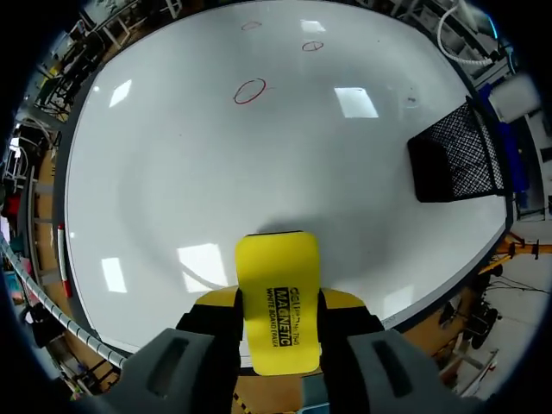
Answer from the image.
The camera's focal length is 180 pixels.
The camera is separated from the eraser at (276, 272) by 97 mm.
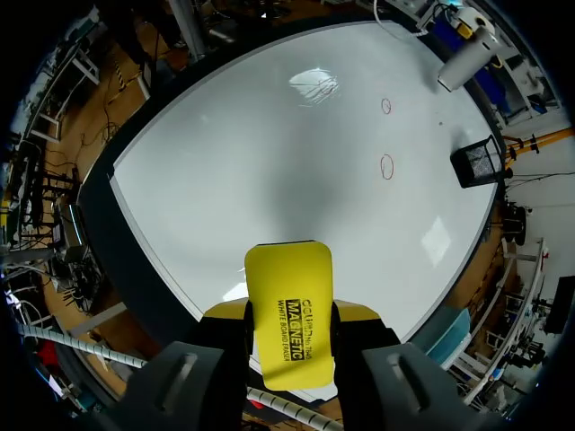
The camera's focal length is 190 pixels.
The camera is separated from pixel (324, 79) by 246 mm.
